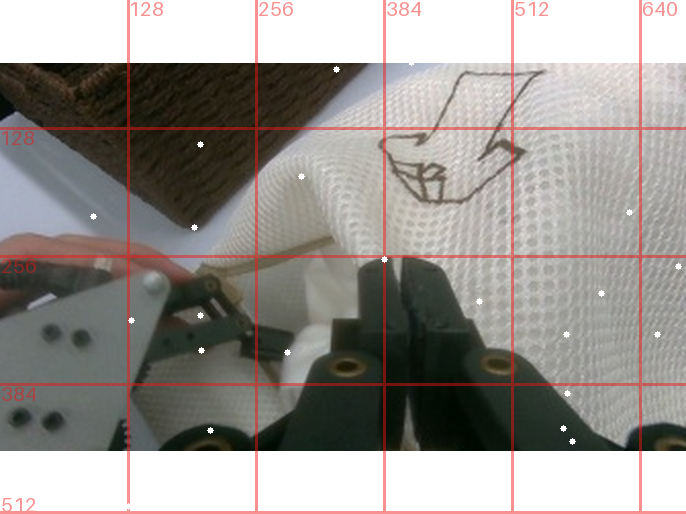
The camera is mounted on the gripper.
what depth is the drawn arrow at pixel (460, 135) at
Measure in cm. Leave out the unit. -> 16.5
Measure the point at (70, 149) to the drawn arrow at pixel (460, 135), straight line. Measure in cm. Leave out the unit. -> 34.7
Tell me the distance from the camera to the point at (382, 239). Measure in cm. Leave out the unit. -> 13.3
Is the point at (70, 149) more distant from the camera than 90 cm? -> No
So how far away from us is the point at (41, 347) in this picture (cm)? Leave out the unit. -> 11.4
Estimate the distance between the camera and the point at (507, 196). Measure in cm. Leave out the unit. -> 13.5
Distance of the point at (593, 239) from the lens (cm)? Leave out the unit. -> 13.2
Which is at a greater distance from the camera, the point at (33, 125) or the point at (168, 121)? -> point at (33, 125)
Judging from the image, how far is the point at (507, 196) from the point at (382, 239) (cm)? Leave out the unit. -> 4.1
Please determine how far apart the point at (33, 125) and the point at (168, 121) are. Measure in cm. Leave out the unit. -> 23.9
